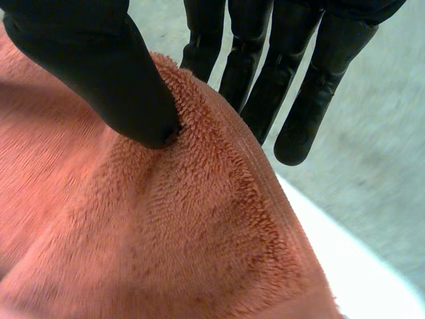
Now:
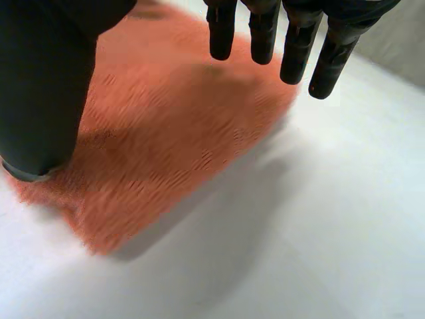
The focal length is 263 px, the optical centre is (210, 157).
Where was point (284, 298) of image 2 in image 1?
out of view
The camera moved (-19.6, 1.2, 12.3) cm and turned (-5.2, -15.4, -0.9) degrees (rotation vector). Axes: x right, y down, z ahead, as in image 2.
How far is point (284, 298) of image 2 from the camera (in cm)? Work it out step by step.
Match in image 1: out of view, so can't triangulate
Depth by eye ≈ 12.7 cm
